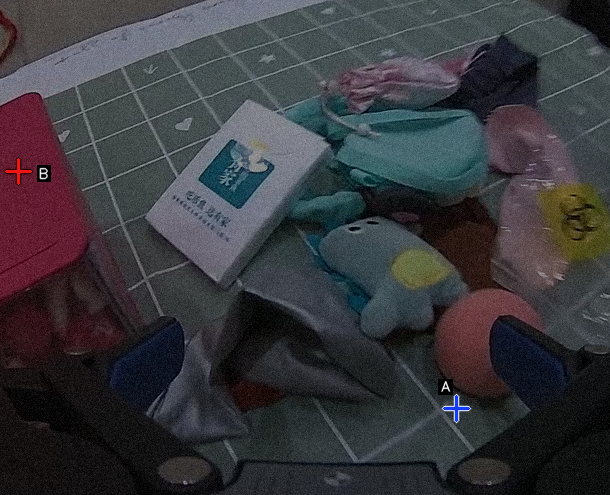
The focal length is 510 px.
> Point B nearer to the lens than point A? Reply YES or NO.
YES
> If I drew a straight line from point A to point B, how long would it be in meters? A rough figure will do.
around 0.22 metres
